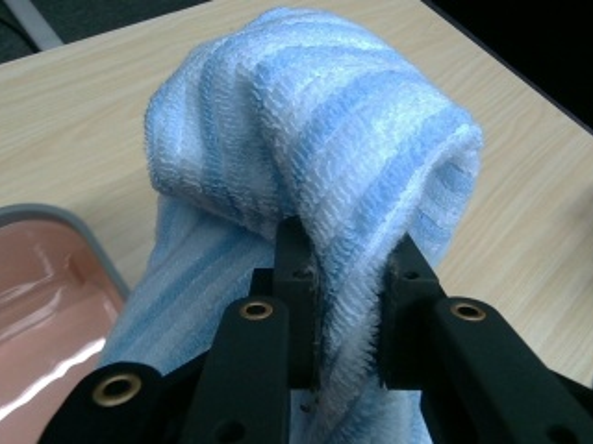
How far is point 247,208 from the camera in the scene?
0.107m

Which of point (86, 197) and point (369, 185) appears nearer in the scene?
point (369, 185)

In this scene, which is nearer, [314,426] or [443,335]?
[443,335]

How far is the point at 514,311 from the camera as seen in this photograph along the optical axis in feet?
1.116

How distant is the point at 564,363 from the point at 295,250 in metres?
0.340

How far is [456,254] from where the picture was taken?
0.360 metres

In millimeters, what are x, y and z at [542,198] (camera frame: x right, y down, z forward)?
(255, -24, 412)

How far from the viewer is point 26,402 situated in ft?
0.826

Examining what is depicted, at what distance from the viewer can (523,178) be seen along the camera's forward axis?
423 mm

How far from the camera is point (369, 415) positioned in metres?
0.084

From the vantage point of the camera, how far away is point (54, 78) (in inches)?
14.84

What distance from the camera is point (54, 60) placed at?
388 millimetres

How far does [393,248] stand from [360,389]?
3.0 cm

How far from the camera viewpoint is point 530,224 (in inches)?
15.44

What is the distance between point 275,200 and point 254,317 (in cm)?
3.8

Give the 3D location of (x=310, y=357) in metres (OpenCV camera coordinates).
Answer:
(0.003, 0.027, 0.080)

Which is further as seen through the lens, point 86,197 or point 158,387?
point 86,197

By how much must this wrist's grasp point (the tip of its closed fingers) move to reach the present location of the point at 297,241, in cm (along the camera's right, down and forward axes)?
(-1.1, -0.3, -2.1)

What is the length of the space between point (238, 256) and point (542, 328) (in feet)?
1.058

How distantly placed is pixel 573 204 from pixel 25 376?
50.5 cm

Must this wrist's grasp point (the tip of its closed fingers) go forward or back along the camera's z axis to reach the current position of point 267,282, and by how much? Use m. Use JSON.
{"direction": "back", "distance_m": 0.025}

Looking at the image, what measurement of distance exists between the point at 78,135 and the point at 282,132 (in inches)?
12.79

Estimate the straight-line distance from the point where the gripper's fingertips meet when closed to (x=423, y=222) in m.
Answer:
0.028

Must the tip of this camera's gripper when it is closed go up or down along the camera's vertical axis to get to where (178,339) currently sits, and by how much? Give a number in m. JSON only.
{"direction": "down", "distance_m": 0.026}

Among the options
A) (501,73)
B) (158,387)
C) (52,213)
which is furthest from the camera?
(501,73)

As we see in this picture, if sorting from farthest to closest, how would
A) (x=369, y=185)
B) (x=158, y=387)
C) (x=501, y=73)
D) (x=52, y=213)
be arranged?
(x=501, y=73) → (x=52, y=213) → (x=369, y=185) → (x=158, y=387)

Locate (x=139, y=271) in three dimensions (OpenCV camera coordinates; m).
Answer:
(-0.118, 0.037, 0.304)
